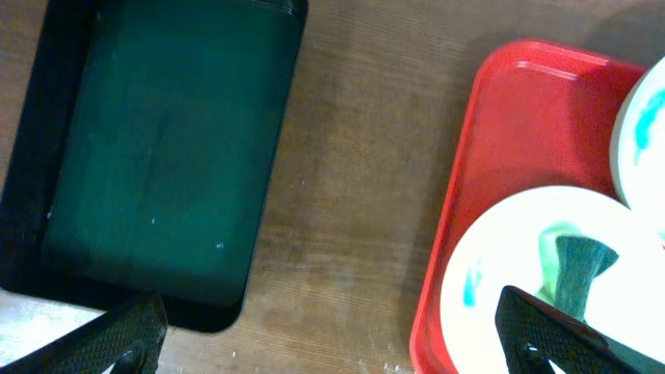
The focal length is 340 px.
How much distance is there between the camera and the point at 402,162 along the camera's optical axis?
0.954 ft

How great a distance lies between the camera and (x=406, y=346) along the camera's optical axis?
0.930ft

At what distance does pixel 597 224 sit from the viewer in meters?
0.28

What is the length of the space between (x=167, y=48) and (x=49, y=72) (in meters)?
0.09

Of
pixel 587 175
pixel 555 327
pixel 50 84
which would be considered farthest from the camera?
pixel 587 175

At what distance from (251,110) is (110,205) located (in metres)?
0.14

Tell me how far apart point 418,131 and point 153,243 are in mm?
244

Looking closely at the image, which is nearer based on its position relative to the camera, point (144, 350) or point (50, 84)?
point (144, 350)

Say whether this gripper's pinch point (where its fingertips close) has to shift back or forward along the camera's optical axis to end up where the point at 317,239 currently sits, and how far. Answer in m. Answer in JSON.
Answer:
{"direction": "forward", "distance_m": 0.193}

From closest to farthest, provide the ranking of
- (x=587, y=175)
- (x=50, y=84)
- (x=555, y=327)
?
(x=555, y=327) < (x=50, y=84) < (x=587, y=175)

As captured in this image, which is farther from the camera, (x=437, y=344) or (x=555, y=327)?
(x=437, y=344)

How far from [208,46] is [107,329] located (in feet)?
0.89

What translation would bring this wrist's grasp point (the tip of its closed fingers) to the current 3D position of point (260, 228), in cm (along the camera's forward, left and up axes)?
(18.3, 6.0, 0.1)

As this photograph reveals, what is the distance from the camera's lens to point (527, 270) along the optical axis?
284 mm

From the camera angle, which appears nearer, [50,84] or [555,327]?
[555,327]

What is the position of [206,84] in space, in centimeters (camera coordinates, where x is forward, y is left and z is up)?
(28.8, 10.9, 8.9)

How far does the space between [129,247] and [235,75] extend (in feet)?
0.56

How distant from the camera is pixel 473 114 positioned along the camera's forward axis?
292 mm

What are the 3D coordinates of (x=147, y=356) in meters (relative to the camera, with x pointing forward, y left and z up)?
(0.086, 0.048, -0.044)

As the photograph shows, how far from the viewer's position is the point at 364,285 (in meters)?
0.29

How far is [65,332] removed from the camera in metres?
0.28

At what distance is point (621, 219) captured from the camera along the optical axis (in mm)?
271

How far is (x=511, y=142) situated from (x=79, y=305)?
0.37 m

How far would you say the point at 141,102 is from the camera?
0.937ft

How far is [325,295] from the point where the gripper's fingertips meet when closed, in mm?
198

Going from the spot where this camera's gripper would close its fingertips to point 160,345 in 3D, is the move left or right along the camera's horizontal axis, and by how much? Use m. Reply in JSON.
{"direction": "left", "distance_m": 0.048}

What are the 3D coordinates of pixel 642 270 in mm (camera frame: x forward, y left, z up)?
(276, -255, -68)
